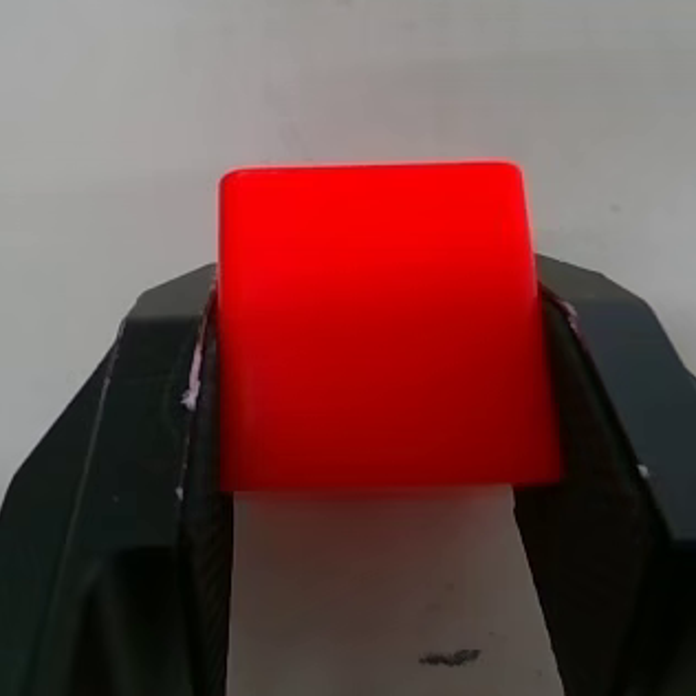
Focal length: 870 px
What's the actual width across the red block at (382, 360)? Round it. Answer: About 3 cm
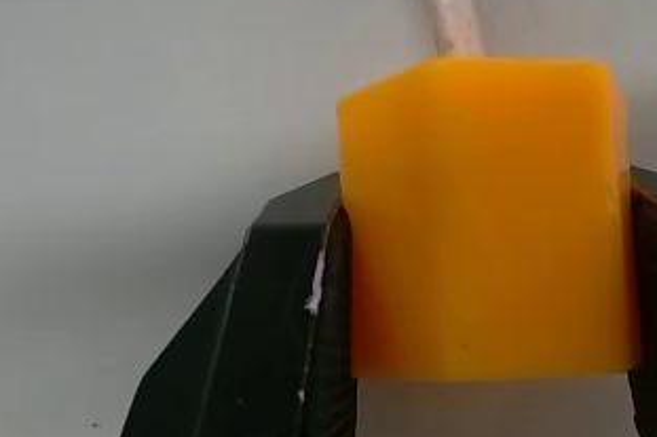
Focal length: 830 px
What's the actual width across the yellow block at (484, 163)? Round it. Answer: About 3 cm
